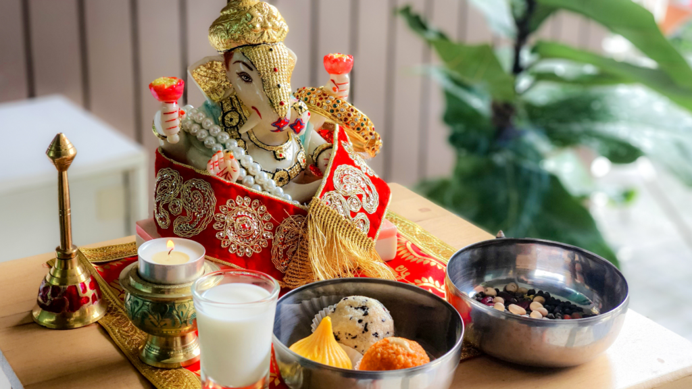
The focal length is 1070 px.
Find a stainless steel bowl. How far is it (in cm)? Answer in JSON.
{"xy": [407, 324], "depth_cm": 63.2}
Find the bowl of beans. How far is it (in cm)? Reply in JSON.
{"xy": [537, 300], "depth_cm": 65.0}
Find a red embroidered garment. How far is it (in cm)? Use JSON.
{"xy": [259, 213], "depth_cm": 67.3}
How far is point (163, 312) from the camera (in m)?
0.59
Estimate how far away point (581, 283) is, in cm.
67.2
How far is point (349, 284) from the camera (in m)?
0.63
